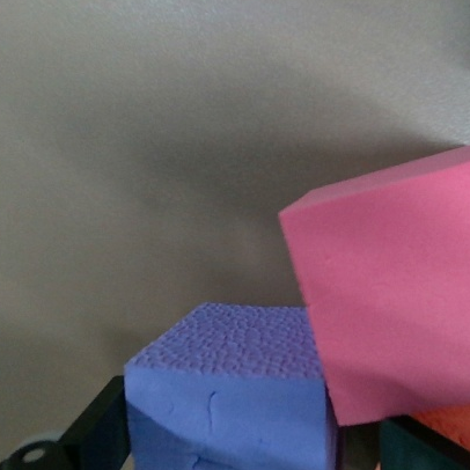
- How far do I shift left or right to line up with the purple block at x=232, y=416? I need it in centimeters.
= 0.8 left
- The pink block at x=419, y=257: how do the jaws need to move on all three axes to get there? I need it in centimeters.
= 3.7 right, then 5.8 up, then 5.9 back
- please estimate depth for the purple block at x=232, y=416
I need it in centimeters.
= 12.3
